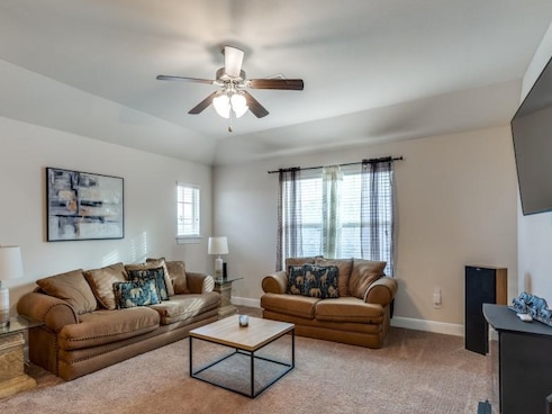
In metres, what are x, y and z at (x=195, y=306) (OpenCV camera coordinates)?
(-1.02, 1.25, 4.05)

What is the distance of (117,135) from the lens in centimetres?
426

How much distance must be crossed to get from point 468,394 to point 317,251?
9.07 feet

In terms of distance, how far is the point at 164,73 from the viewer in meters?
3.14

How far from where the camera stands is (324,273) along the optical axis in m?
4.43

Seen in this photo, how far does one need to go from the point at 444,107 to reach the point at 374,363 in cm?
291

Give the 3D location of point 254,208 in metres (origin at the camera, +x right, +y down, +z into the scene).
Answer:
(-0.38, 0.04, 5.74)

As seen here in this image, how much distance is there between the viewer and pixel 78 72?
3.06 meters

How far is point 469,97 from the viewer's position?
150 inches

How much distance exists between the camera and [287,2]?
223cm

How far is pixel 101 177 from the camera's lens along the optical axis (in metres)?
4.14

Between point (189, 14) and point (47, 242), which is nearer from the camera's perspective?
point (189, 14)

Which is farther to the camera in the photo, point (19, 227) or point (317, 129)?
point (317, 129)

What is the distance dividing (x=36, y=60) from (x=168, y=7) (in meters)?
1.47

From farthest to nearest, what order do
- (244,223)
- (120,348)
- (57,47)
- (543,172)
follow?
(244,223), (120,348), (57,47), (543,172)

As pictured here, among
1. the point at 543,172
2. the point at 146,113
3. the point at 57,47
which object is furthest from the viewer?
the point at 146,113

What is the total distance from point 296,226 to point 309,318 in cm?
163

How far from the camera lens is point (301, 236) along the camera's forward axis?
527 centimetres

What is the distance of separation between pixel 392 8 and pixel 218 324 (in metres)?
2.94

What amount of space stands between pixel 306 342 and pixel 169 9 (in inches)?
137

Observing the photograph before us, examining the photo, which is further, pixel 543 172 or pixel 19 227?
pixel 19 227

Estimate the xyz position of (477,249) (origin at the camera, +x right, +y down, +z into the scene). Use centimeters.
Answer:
(243, 53, 423)

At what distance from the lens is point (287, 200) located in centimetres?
539
